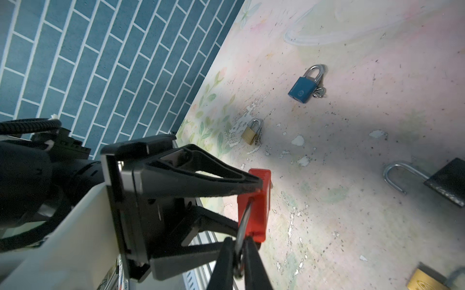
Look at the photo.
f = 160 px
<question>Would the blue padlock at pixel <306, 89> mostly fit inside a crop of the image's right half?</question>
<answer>Yes.</answer>
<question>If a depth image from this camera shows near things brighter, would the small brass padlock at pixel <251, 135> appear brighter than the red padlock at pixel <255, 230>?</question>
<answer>No.</answer>
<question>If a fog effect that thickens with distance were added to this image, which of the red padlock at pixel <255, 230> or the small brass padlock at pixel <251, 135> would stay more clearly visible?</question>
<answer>The red padlock.</answer>
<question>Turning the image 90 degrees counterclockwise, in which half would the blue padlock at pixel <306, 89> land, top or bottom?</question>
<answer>Top.</answer>
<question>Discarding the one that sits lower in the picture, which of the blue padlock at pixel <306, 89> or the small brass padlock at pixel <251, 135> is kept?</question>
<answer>The blue padlock.</answer>
